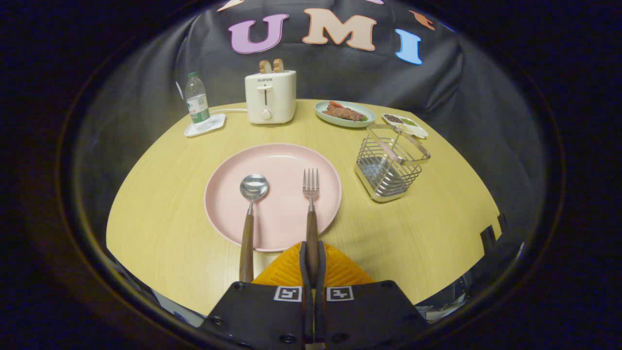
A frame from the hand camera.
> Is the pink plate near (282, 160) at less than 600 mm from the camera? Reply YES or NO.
YES.
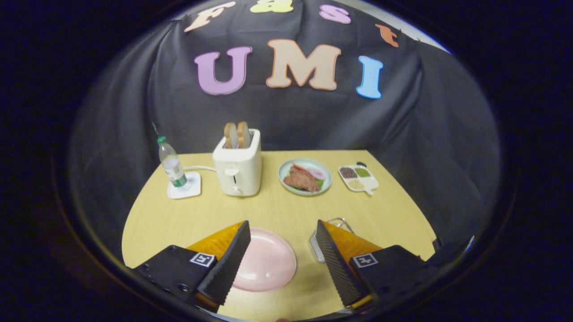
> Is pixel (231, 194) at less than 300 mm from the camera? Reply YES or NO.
NO.
